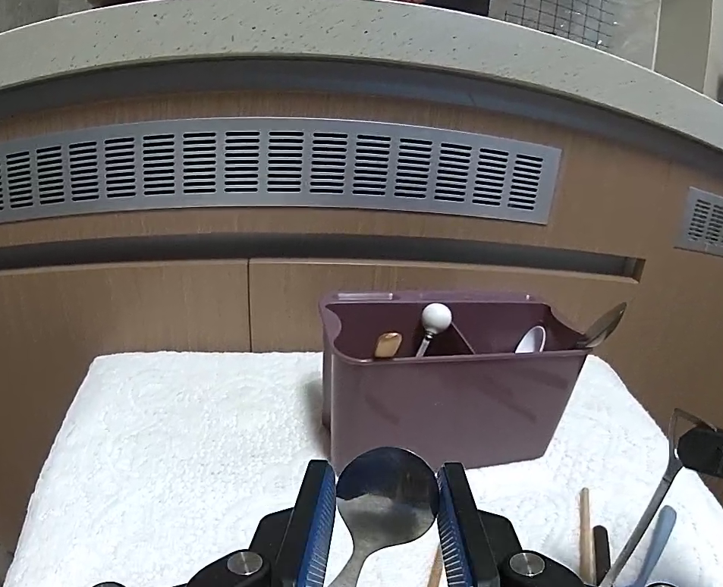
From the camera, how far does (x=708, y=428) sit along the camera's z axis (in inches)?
5.99

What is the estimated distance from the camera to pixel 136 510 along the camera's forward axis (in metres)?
0.260

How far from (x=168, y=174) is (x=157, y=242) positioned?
69 millimetres

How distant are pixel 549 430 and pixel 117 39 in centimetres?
46.6

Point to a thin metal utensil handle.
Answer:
[658,497]

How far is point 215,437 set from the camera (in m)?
0.336

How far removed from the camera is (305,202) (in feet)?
1.335

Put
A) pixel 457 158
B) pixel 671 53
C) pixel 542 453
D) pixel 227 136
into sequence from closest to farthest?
pixel 542 453
pixel 227 136
pixel 457 158
pixel 671 53

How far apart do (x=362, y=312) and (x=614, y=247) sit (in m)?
0.318

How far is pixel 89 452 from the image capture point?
0.983 feet

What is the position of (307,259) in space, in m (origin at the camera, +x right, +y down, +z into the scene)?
(-0.051, -0.032, 0.439)

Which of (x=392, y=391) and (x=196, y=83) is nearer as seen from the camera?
(x=392, y=391)

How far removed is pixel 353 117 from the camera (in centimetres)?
38.2

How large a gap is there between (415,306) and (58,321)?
363mm

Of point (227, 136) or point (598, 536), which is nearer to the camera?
point (598, 536)

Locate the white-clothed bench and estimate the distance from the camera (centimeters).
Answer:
(199,444), 32.6 centimeters

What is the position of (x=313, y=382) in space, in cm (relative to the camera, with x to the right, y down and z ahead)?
(-4.3, 8.0, 41.4)

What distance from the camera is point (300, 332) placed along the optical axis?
1.512ft

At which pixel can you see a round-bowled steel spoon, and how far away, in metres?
[385, 503], 0.101 metres

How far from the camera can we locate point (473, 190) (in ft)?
1.385
